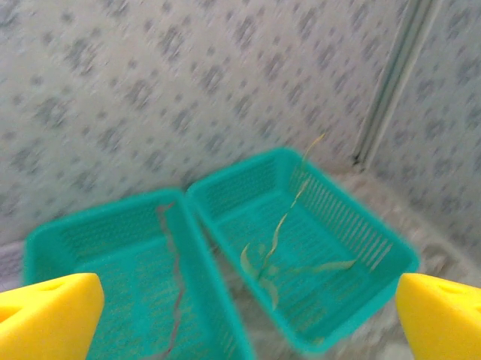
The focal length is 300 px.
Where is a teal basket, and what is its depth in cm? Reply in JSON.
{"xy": [241, 202], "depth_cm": 65.1}
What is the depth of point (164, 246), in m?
0.581
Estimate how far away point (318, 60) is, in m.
0.549
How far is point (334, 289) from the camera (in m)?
0.531
